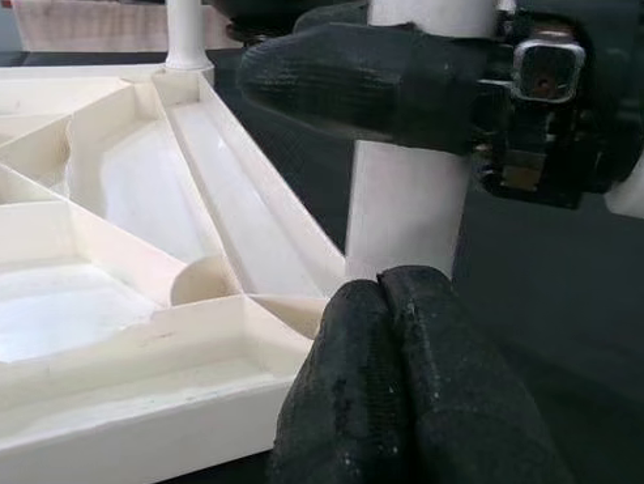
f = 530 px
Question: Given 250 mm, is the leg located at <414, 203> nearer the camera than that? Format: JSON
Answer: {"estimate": true}

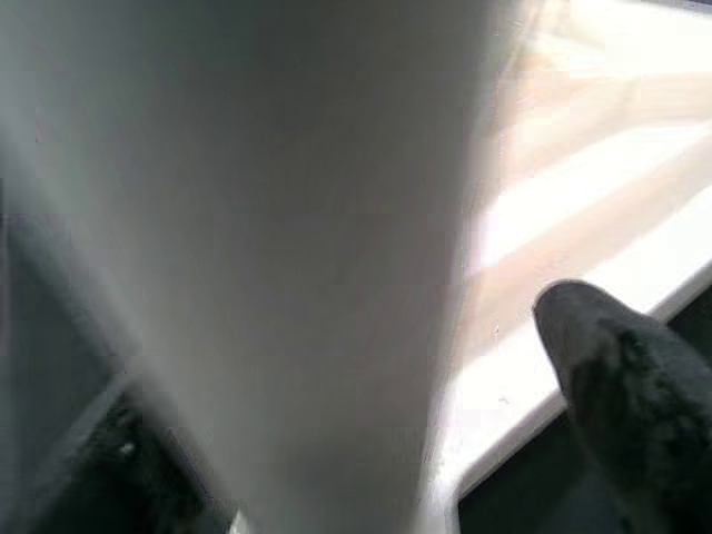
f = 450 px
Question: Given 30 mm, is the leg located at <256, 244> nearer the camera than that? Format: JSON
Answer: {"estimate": false}

